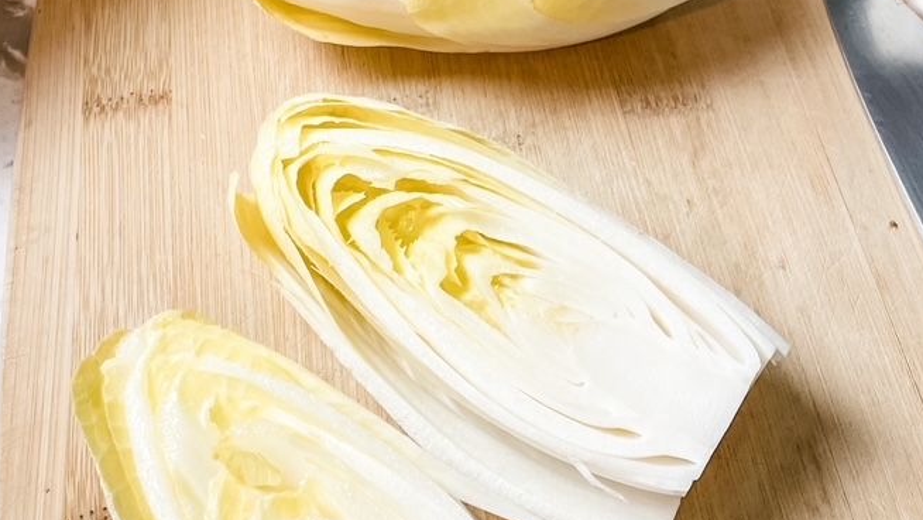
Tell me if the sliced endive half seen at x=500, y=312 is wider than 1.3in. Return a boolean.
true
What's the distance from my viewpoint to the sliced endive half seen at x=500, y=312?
482mm
